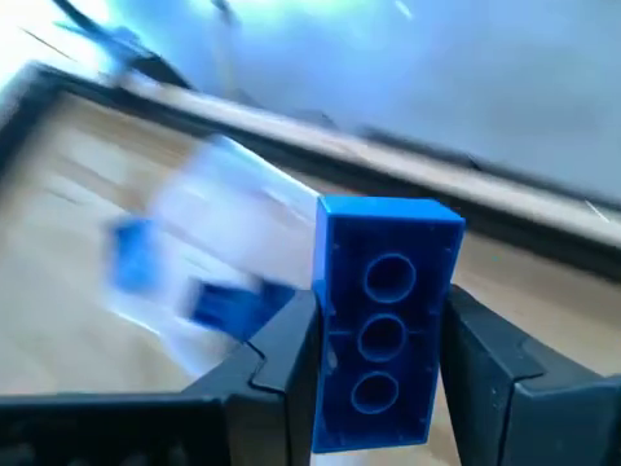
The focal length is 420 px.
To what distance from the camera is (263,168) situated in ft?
1.25

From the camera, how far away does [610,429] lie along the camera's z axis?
0.04m

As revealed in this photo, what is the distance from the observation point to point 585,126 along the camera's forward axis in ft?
3.73

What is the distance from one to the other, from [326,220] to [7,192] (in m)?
0.56

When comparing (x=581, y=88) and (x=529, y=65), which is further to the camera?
(x=529, y=65)

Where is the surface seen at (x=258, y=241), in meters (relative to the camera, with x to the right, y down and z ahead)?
(-0.043, 0.007, 0.355)

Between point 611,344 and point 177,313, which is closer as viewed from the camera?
point 611,344

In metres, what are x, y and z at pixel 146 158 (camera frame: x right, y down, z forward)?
(-0.170, -0.077, 0.447)

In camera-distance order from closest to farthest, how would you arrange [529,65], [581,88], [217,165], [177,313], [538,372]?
[538,372], [177,313], [217,165], [581,88], [529,65]

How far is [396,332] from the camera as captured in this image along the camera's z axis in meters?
0.10

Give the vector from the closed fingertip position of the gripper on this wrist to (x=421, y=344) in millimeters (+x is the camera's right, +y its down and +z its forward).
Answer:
(9, 7, -11)

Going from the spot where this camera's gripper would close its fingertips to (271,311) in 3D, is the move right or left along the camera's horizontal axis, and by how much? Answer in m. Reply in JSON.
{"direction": "left", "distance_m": 0.044}

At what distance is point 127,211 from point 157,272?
0.276 feet

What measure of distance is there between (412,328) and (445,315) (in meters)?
0.01

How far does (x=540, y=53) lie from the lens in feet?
4.20

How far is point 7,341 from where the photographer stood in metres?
0.42

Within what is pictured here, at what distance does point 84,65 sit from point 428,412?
0.59 m

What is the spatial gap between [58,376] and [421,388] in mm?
384

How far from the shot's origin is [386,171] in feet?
1.05

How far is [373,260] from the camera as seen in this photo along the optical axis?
0.301 feet

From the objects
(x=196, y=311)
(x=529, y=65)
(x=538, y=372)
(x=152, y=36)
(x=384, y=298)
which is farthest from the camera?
(x=152, y=36)

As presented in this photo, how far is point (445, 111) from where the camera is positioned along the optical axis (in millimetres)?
1326

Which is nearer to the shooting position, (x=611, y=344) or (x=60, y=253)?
(x=611, y=344)

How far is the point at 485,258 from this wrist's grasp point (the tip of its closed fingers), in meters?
0.20

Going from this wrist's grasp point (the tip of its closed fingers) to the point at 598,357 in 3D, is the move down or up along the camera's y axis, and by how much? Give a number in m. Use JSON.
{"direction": "down", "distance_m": 0.055}

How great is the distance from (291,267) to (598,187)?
3.517 feet

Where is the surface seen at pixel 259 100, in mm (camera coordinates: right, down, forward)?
(-198, -521, 1664)
